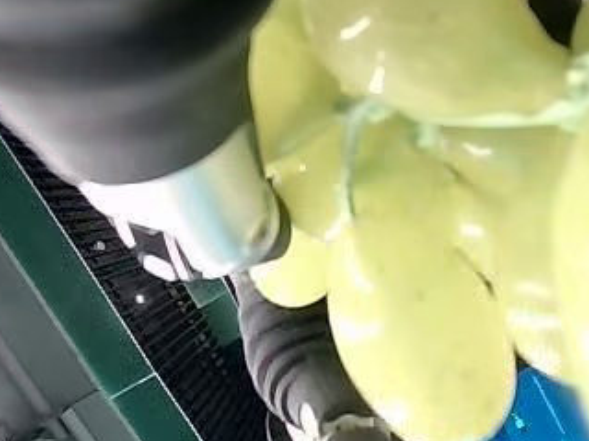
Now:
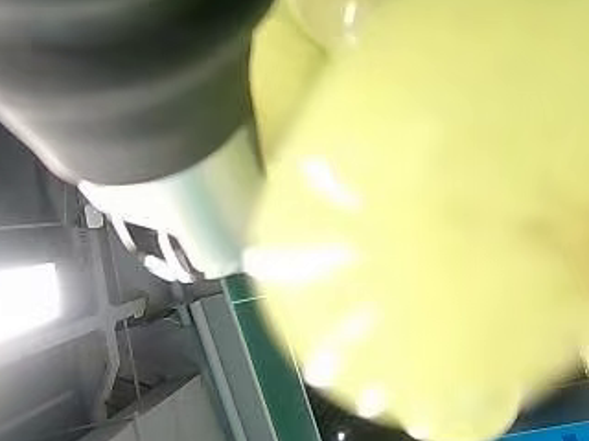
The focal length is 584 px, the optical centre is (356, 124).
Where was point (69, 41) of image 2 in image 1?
on the gripper
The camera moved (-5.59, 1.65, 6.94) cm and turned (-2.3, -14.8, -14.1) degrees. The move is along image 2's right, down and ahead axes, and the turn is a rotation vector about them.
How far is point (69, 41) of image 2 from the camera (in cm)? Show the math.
In image 1: it moves with the camera, so can't triangulate
Depth by eye ~ 5.7 cm
